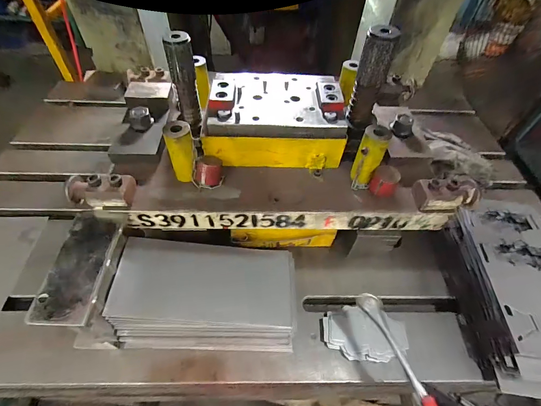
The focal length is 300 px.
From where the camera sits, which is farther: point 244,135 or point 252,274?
point 252,274

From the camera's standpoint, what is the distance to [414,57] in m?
0.870

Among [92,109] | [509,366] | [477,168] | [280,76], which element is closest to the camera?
[509,366]

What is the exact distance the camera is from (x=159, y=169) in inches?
19.78

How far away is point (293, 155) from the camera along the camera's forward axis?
19.81 inches

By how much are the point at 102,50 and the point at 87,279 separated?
2.409 ft

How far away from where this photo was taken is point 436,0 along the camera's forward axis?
0.766m

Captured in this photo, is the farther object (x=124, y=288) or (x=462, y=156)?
(x=462, y=156)

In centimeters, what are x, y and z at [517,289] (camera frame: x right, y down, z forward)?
(39.8, 14.0, 47.6)

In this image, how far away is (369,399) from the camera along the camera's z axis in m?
1.132

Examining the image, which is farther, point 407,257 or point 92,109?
point 92,109

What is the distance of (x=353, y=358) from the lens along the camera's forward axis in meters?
0.448

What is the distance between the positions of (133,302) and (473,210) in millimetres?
606

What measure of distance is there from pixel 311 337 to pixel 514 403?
22.37 inches

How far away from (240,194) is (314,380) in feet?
1.004

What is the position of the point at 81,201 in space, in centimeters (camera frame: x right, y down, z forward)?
(-29.2, -0.3, 45.7)

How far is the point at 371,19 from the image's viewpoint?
0.918m

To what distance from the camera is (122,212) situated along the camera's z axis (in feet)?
1.503

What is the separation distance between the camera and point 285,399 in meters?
1.142

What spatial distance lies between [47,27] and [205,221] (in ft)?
3.033

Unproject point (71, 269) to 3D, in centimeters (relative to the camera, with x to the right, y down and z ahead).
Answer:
(-26.4, 8.8, 39.2)

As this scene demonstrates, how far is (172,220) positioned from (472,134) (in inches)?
33.58

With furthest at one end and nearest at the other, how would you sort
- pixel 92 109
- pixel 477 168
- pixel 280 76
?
pixel 92 109, pixel 477 168, pixel 280 76
